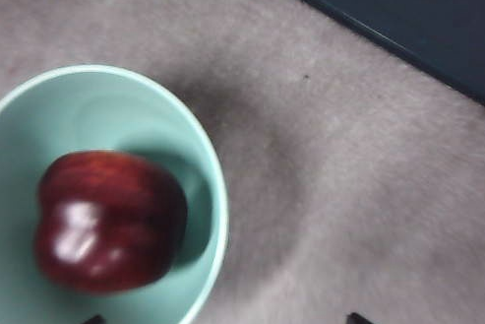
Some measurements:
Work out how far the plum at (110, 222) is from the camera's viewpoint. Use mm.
172 mm, roughly.
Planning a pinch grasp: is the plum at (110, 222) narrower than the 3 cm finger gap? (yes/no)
no
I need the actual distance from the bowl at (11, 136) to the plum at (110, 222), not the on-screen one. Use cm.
My estimate is 6.7 cm.
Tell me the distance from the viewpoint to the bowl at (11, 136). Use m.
I'd estimate 0.196 m.
